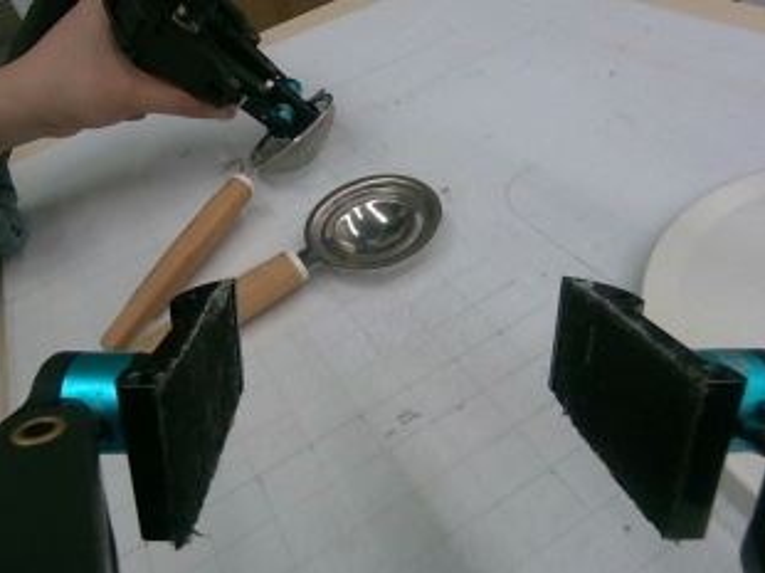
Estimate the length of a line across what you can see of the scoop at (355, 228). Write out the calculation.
Physical size ≈ 10.9 cm
Edge pixels: (242, 274), (435, 197)
Apparent size = √((435 − 242)² + (274 − 197)²) = 208 px
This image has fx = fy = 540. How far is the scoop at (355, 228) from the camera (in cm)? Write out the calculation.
Depth = focal length × physical size ÷ apparent size = 540 × 10.9 ÷ 208 = 28.3 cm
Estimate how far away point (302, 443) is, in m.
0.219
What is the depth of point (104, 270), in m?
0.331
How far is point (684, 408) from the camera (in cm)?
7.0
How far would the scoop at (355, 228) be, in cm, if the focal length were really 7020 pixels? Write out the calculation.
Depth = focal length × physical size ÷ apparent size = 7020 × 10.9 ÷ 208 = 367.9 cm
